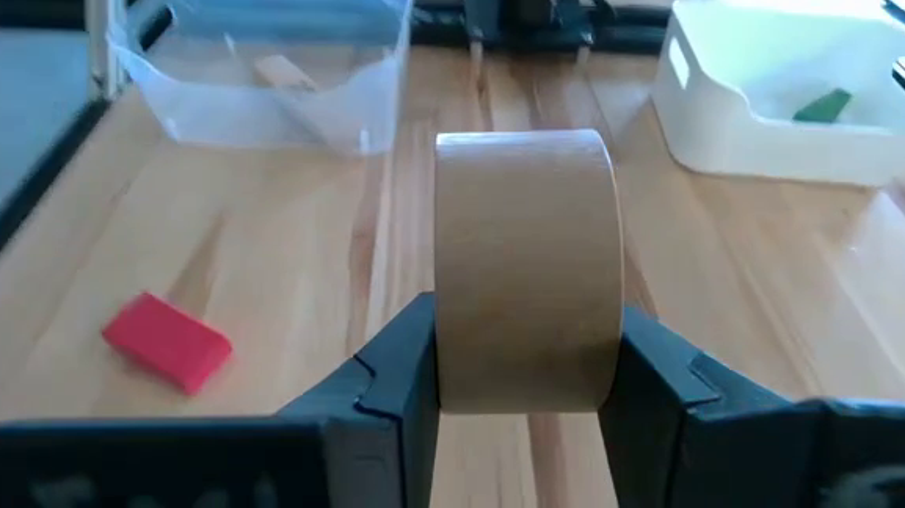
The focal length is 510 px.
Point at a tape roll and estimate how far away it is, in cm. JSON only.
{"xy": [527, 220], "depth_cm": 8.3}
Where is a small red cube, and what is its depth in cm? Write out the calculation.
Location: (156, 334)
Opposite edges: (150, 368), (184, 314)
Span in the image = √((184 − 150)² + (368 − 314)²) = 64 px
Physical span ≈ 3.1 cm
Distance = focal length × physical span ÷ span in the image = 510 × 3.1 ÷ 64 = 24.7 cm
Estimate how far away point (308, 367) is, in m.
0.28
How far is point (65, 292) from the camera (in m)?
0.29
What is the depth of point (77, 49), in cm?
46.5
